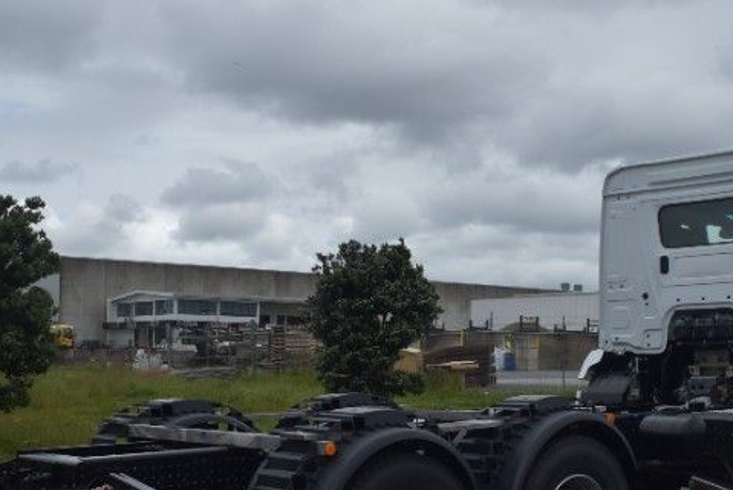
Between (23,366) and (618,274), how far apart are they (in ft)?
24.5

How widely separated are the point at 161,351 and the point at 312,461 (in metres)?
36.3

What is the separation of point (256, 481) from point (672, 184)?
5.31 m

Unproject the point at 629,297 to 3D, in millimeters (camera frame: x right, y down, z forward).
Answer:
(2204, 442, 9674)

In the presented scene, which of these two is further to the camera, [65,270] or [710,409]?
[65,270]

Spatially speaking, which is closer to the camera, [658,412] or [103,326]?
[658,412]

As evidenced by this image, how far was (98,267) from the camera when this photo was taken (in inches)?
2341

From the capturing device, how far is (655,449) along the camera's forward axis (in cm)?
799

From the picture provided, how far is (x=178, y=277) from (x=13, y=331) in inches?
1925

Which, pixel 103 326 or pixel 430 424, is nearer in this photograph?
pixel 430 424

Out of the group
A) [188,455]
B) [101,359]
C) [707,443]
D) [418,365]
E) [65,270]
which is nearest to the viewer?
[188,455]

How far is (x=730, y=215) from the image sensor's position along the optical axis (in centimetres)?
919

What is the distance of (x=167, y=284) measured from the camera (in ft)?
202

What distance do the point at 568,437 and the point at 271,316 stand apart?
5385cm

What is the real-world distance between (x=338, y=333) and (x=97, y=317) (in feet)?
147

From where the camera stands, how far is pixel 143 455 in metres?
6.09

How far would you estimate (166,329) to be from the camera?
54727 millimetres

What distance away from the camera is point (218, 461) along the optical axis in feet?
21.4

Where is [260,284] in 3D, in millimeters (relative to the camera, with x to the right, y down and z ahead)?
(-5736, 2163, 63912)

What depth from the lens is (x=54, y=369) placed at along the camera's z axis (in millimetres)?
28804

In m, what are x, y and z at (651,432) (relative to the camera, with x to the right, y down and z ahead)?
(1.97, 1.30, 7.94)

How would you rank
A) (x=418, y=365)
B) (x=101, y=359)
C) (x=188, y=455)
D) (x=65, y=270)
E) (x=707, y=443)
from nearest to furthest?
(x=188, y=455), (x=707, y=443), (x=418, y=365), (x=101, y=359), (x=65, y=270)

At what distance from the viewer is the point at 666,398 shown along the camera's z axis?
31.2 feet
